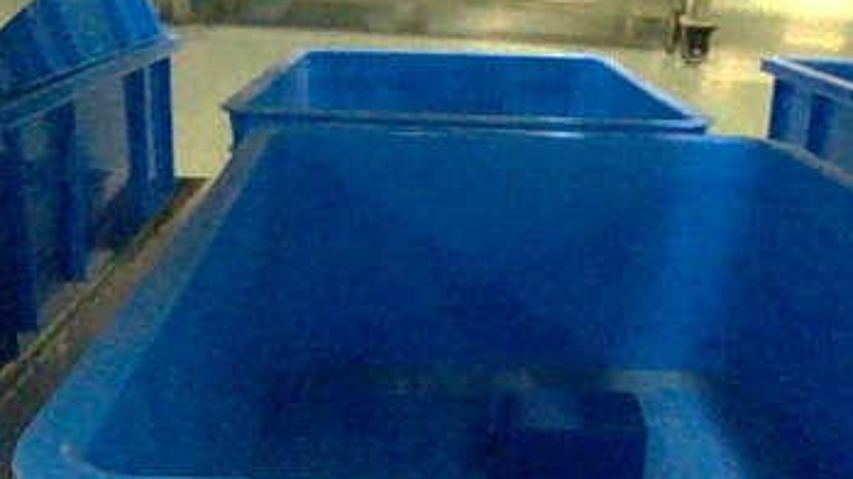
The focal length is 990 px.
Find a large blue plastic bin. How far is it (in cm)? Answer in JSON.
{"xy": [507, 91], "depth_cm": 102.4}
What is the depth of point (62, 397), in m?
0.233
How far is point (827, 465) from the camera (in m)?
0.503
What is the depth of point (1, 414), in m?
0.543
